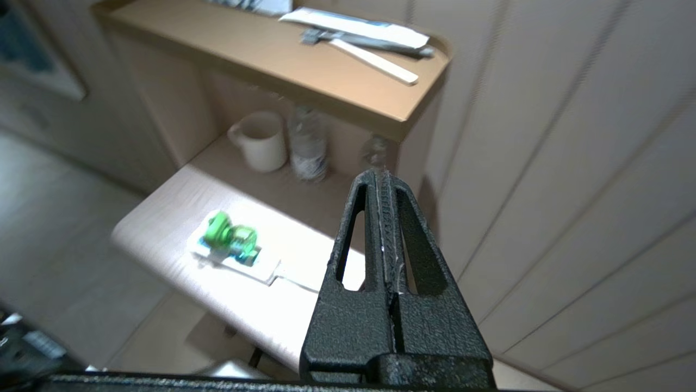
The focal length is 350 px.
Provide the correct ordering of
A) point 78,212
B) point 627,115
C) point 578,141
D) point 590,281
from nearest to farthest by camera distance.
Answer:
point 627,115
point 578,141
point 590,281
point 78,212

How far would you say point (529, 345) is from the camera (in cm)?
97.0

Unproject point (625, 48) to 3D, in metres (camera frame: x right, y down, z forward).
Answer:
(0.310, -0.164, 0.388)

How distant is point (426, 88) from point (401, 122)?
0.072m

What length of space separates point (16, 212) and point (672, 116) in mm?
2224

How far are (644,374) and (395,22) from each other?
0.954m

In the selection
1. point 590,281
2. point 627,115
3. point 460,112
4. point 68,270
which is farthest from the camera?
point 68,270

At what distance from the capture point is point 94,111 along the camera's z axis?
4.012ft

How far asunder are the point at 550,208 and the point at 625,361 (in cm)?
51.6

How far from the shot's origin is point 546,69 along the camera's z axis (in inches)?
17.54

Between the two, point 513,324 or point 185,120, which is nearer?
point 185,120

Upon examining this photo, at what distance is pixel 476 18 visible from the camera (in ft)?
1.460

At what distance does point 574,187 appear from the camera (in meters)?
0.542

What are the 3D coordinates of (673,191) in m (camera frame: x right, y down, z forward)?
(0.441, -0.004, 0.468)

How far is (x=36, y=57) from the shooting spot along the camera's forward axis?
1110mm

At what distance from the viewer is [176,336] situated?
123.9cm

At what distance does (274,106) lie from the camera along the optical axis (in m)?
0.714

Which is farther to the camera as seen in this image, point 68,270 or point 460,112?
point 68,270

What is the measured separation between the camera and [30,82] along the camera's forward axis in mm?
1311

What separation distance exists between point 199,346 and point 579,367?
3.873ft

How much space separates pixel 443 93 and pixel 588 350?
0.760 meters

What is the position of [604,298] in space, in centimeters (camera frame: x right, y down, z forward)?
(50.7, 20.4, 68.2)

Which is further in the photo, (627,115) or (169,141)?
(169,141)
